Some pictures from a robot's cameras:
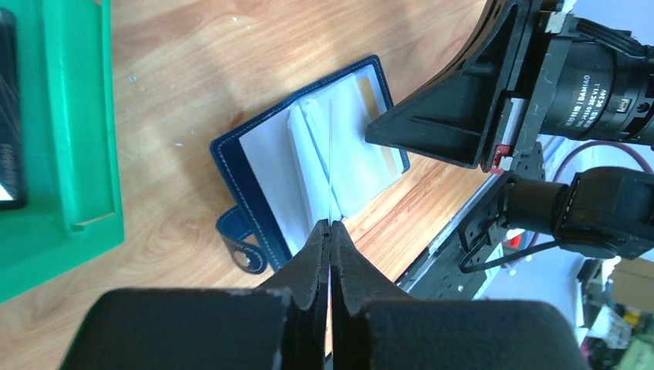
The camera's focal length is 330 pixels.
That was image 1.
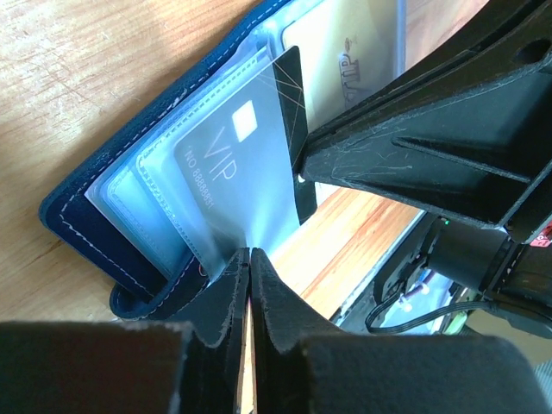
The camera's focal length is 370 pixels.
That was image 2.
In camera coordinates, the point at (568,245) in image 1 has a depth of 0.34 metres.
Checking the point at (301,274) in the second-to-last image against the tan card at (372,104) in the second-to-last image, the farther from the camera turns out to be the tan card at (372,104) in the second-to-last image.
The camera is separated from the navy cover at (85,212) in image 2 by 0.09 metres.
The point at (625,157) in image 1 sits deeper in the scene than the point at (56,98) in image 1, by 0.44 metres.
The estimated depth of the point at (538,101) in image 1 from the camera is 0.18 metres.
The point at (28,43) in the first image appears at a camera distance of 0.14 metres.
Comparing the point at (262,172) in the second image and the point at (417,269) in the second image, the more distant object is the point at (417,269) in the second image.
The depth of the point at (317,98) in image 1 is 0.23 metres.
